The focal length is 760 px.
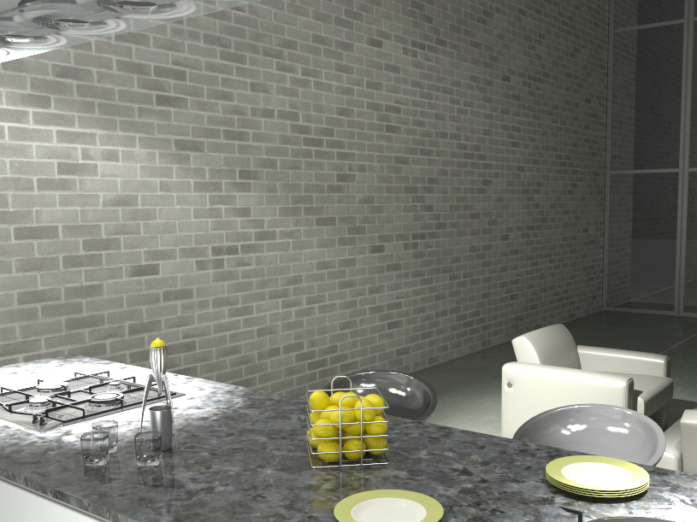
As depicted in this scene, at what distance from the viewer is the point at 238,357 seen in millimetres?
5362

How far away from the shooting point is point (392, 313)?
6.85 metres

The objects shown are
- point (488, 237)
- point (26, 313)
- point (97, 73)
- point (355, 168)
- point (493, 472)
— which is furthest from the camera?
point (488, 237)

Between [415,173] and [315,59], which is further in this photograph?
[415,173]

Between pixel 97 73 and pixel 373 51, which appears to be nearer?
pixel 97 73

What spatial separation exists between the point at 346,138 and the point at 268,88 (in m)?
0.94

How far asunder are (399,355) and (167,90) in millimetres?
3309

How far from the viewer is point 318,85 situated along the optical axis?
5.94m

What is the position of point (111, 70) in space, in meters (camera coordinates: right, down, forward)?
(-1.38, -1.11, 4.50)

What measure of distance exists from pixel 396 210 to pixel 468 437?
4.93 m

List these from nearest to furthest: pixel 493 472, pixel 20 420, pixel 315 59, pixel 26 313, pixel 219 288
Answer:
pixel 493 472 → pixel 20 420 → pixel 26 313 → pixel 219 288 → pixel 315 59

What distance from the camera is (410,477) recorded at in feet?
5.59

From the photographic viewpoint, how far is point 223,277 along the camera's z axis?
523 cm

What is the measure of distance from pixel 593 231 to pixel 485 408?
5577 mm

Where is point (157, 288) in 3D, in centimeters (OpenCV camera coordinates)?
(-120, 17, 480)

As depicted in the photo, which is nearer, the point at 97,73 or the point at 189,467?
the point at 189,467

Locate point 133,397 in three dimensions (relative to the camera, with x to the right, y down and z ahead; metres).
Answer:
(-0.69, 0.44, 2.44)

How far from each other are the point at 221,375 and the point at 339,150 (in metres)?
2.08

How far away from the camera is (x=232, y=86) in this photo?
17.2ft

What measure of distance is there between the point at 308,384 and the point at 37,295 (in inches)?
94.1

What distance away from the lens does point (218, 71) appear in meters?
5.14

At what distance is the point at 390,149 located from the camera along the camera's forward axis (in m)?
6.72

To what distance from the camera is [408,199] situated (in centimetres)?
697
